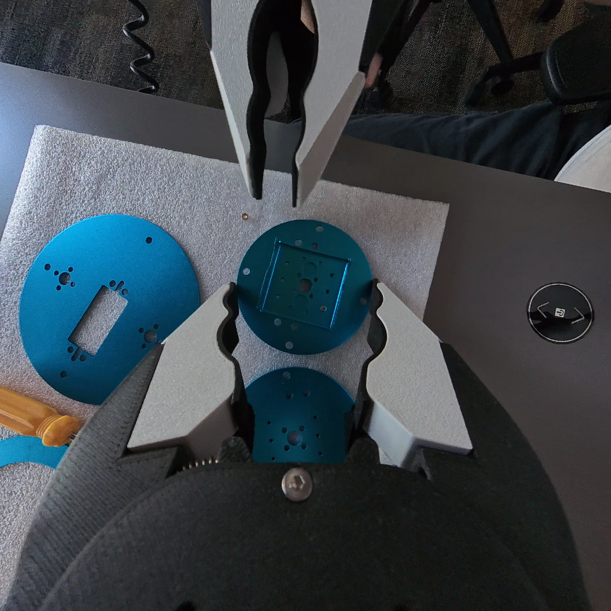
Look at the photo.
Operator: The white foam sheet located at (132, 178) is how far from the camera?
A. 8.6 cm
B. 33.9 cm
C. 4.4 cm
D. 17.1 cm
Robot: D
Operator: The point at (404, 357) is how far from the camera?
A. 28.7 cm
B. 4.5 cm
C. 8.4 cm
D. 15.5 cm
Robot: C
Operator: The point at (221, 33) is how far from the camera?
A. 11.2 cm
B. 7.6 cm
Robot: A
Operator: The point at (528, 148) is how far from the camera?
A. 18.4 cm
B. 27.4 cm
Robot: B
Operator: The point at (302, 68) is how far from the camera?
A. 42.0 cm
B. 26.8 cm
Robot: B
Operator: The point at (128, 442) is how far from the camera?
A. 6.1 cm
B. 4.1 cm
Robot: A
